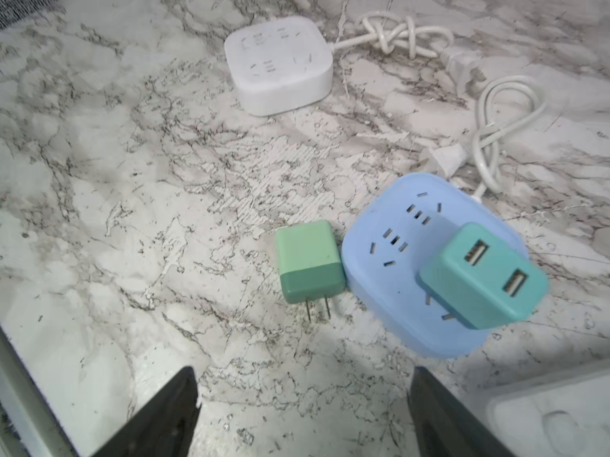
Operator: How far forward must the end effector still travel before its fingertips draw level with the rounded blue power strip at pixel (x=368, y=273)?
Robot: ~3.1 inches.
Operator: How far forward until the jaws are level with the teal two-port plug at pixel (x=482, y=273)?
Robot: ~1.4 inches.
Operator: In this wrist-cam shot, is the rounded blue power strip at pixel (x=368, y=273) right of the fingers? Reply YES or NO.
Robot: YES.
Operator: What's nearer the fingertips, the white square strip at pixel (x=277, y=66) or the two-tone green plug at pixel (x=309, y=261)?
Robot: The two-tone green plug.
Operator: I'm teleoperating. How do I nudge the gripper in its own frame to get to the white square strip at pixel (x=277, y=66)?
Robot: 1.2 inches to the left, 4.2 inches up, 9.3 inches forward.
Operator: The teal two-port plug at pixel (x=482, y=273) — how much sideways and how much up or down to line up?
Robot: 3.0 inches to the right, 0.8 inches up.
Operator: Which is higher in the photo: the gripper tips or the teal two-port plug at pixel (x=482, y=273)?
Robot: The teal two-port plug at pixel (x=482, y=273).
